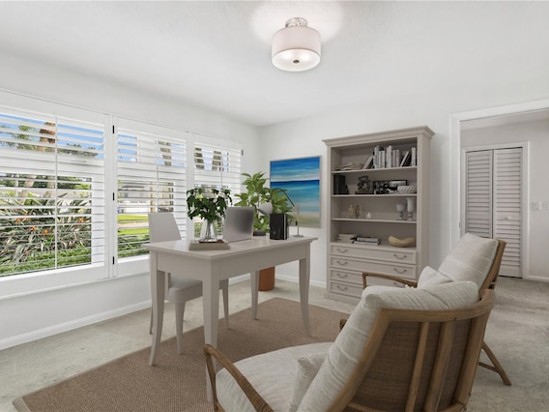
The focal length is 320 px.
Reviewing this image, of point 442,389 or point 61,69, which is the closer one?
point 442,389

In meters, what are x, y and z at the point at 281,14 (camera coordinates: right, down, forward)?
(0.05, -1.34, 2.26)

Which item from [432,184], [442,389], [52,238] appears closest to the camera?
[442,389]

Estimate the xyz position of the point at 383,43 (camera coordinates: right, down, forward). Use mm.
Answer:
(899, -1348, 2681)

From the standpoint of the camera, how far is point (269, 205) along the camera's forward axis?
10.4 ft

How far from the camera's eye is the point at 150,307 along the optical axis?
12.6 feet

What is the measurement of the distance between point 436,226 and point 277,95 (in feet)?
8.17

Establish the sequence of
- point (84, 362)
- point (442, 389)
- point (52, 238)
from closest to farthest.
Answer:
point (442, 389)
point (84, 362)
point (52, 238)

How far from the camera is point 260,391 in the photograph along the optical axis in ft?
4.16

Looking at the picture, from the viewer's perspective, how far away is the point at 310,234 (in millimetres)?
5011

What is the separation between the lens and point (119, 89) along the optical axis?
359cm

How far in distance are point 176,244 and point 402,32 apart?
94.8 inches

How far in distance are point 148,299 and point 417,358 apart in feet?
11.8

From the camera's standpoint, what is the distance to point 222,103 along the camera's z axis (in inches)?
167

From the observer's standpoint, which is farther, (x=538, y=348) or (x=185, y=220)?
(x=185, y=220)

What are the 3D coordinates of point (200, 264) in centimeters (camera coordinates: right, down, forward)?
(-47, 37, 205)

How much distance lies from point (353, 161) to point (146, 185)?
2740 millimetres

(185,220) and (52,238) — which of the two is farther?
(185,220)

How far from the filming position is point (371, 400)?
95 cm

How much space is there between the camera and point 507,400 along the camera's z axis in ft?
6.70

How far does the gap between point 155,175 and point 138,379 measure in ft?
7.82

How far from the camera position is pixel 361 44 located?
2709 millimetres

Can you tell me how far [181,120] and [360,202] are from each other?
268cm
